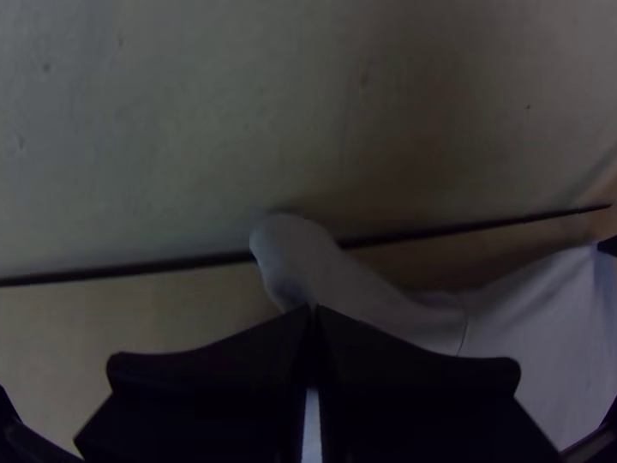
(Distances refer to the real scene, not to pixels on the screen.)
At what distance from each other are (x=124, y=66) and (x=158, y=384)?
0.13m

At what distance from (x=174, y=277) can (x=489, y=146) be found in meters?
0.27

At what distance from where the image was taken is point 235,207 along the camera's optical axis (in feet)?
0.66

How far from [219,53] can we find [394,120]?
0.10 meters

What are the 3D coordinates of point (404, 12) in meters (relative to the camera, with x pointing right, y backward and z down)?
(0.044, -0.103, -0.101)

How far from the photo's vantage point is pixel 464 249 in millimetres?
268

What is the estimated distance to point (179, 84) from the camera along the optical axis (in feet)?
0.38

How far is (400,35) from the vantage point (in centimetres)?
11.4

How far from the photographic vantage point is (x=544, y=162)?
22.6cm

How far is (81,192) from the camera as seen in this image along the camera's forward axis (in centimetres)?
15.1

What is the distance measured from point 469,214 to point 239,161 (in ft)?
0.79

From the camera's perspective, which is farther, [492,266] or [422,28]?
[492,266]

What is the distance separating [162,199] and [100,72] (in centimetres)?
9.7

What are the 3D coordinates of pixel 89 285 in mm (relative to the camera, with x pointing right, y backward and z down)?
(-183, -195, 44)

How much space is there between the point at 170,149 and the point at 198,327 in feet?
0.41

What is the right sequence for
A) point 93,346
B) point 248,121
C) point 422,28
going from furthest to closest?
point 93,346, point 248,121, point 422,28

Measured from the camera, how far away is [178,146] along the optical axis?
147 millimetres

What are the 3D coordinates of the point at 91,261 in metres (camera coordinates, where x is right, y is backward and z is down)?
(-0.194, -0.212, 0.026)

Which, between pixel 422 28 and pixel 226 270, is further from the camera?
pixel 226 270

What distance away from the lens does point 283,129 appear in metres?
0.15

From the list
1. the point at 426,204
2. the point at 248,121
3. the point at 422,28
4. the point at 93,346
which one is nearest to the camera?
the point at 422,28

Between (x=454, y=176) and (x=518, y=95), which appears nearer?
(x=518, y=95)

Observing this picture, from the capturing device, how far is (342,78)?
0.436ft
